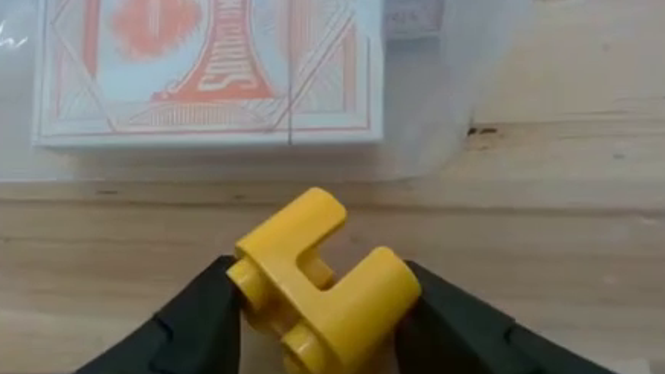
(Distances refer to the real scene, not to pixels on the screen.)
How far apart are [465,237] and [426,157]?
2.5 cm

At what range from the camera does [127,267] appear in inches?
4.91

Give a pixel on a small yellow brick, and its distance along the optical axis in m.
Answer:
(321,287), 0.090 m

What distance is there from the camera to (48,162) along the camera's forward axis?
0.144 metres

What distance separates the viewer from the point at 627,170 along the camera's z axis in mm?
132

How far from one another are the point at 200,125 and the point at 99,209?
4.4 cm

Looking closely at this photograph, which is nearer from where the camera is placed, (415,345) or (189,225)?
(415,345)

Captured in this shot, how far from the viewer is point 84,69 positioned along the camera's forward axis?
4.78 inches

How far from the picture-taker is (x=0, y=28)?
0.590 feet

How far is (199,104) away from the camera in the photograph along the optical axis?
11.8cm

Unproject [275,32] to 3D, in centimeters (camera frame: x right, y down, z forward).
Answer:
(-1.4, -3.6, 11.7)

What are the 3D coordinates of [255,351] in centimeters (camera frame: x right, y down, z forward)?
(-1.8, 3.8, 11.2)

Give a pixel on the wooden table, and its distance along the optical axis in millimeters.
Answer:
(575, 246), 122 millimeters

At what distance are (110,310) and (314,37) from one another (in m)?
0.084

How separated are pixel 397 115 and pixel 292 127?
0.040 metres

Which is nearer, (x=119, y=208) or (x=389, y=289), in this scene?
(x=389, y=289)

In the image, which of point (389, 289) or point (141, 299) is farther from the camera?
point (141, 299)

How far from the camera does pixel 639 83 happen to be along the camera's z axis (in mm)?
146

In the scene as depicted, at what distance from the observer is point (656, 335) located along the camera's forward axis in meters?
0.111
